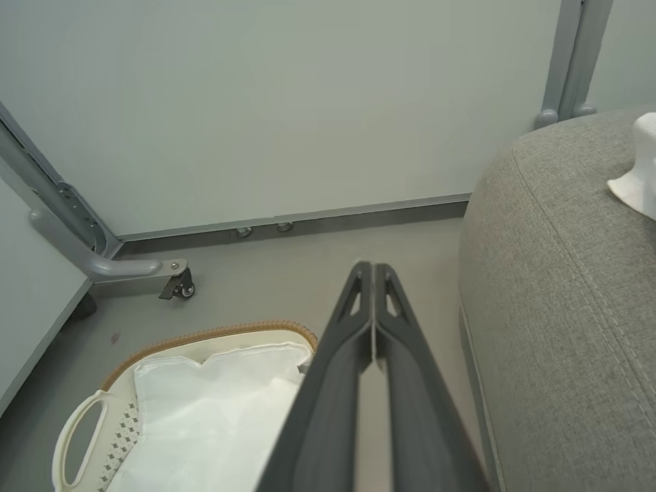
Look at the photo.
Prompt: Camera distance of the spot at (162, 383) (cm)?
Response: It's about 48.0 cm away.

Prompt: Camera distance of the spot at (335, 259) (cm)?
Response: It's about 73.4 cm away.

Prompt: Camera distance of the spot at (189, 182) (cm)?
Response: It's about 71.9 cm away.

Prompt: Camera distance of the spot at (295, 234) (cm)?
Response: It's about 82.6 cm away.

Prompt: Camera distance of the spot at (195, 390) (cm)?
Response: It's about 49.2 cm away.

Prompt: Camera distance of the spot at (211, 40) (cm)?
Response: It's about 52.8 cm away.

